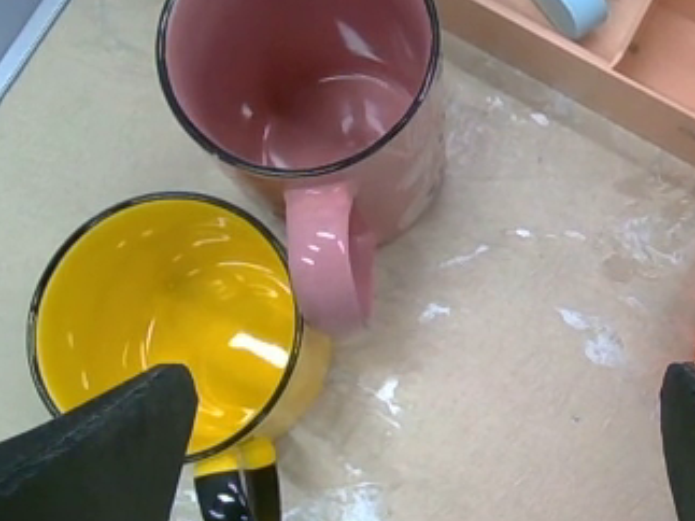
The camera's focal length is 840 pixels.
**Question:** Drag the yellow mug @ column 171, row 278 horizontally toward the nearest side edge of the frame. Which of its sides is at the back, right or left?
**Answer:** Right.

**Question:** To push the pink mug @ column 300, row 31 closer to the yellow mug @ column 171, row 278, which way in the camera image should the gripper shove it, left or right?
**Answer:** Left.

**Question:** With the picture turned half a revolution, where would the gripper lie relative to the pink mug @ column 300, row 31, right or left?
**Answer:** Left.

